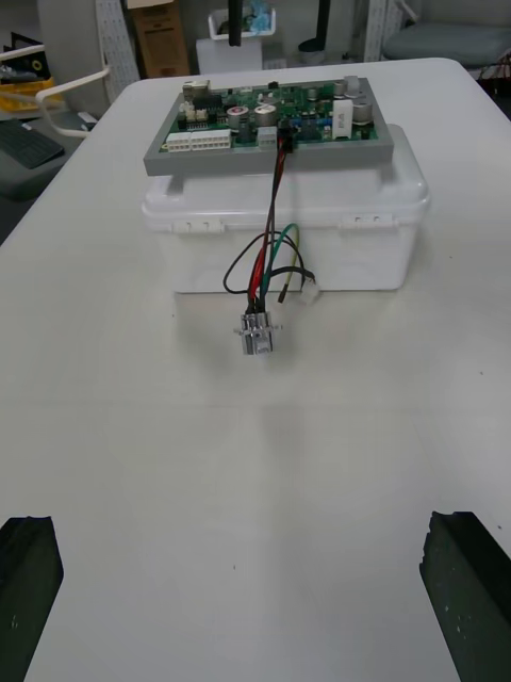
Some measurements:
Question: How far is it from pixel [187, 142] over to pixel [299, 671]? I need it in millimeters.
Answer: approx. 358 millimetres

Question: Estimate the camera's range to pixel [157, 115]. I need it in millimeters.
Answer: approx. 824 millimetres

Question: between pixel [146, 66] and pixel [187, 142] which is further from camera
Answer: pixel [146, 66]

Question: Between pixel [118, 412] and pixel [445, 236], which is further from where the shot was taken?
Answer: pixel [445, 236]

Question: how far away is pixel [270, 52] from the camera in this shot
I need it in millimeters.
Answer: approx. 2446 millimetres

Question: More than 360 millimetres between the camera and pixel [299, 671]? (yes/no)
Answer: no

